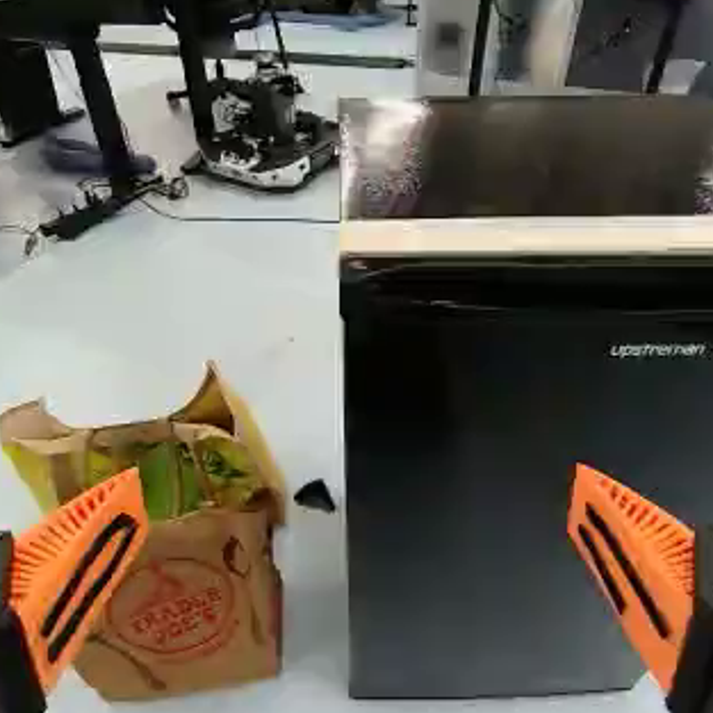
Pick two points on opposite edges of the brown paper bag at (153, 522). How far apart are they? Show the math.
Physical size ≈ 44.4 cm
Endpoints: (133, 423), (189, 691)
Size in pixels = sqrt((189 - 133)^2 + (691 - 423)^2) = 274 px
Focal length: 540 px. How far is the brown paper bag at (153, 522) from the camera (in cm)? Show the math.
Depth = focal length * physical size / size in pixels = 540 * 44.4 / 274 = 87.5 cm
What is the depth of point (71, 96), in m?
3.442
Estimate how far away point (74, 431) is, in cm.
95.8
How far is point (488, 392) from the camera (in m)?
0.425
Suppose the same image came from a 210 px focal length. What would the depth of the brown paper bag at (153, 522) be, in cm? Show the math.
Depth = focal length * physical size / size in pixels = 210 * 44.4 / 274 = 34.0 cm
